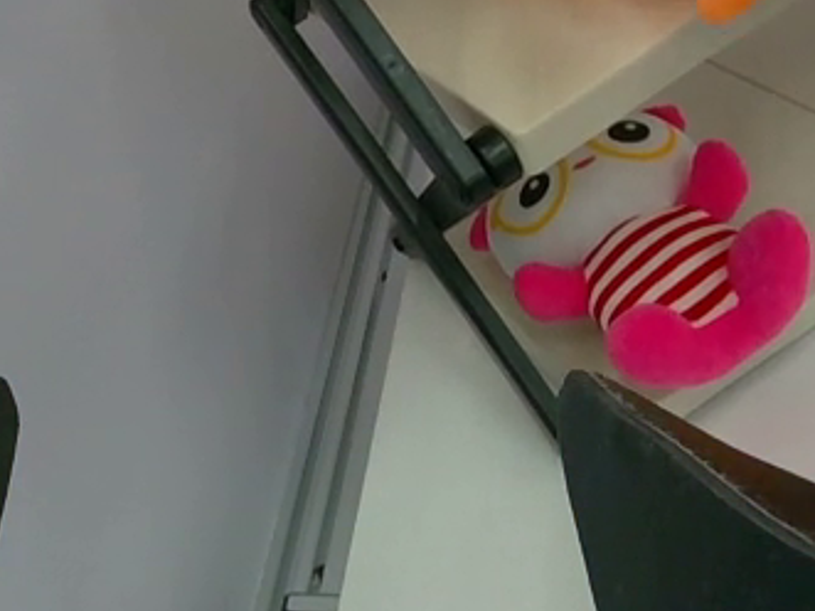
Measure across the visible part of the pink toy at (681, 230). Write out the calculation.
Real span ≈ 11.6 cm
Endpoints: (573, 319), (747, 177)
Apparent span = √((747 − 573)² + (319 − 177)²) = 225 px
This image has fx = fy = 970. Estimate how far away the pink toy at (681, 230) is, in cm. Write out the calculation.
Depth = focal length × real span / apparent span = 970 × 11.6 / 225 = 50.0 cm
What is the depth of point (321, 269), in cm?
73.4
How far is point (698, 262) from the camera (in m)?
0.468
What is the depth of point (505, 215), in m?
0.548
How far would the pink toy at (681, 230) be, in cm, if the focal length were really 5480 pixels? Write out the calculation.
Depth = focal length × real span / apparent span = 5480 × 11.6 / 225 = 282.5 cm
